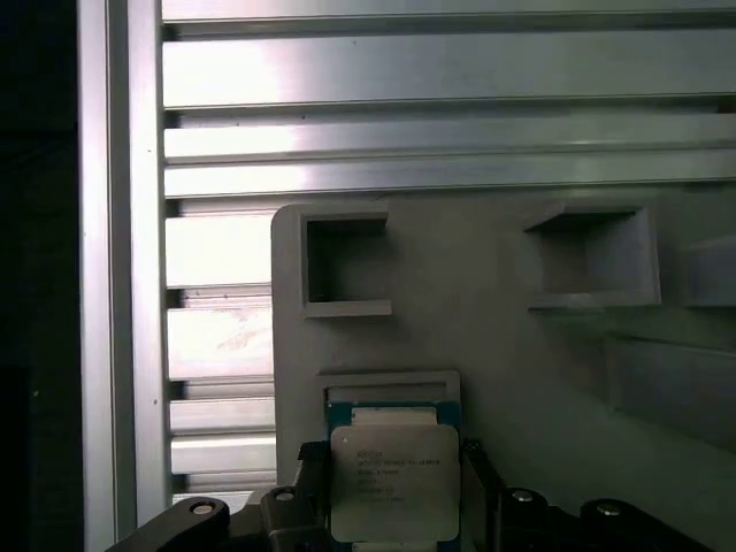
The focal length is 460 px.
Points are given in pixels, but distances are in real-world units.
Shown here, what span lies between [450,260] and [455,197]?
3.0 cm

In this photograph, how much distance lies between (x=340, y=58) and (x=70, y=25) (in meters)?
1.153

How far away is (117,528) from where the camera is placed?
7.59 inches

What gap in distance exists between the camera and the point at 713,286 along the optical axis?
18.1 centimetres

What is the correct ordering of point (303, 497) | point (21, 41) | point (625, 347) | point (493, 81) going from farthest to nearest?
1. point (21, 41)
2. point (493, 81)
3. point (625, 347)
4. point (303, 497)

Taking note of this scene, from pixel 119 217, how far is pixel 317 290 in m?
0.098

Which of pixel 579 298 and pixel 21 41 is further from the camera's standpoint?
pixel 21 41

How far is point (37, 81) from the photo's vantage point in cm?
101.6

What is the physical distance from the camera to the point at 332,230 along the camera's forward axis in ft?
0.580

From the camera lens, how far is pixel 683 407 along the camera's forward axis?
15.2cm

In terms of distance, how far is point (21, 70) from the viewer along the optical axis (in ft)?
3.335

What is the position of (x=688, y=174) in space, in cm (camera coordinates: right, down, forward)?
(14.7, -4.9, 20.6)

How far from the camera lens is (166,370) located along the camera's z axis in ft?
0.649

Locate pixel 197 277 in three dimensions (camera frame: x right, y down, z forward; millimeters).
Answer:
(-74, -1, 199)

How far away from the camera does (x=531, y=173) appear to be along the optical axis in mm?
204

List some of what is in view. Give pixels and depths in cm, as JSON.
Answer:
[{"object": "cpu", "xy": [396, 483], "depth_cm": 14.8}]

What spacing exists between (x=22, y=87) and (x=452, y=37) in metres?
1.194

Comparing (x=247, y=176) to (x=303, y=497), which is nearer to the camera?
(x=303, y=497)
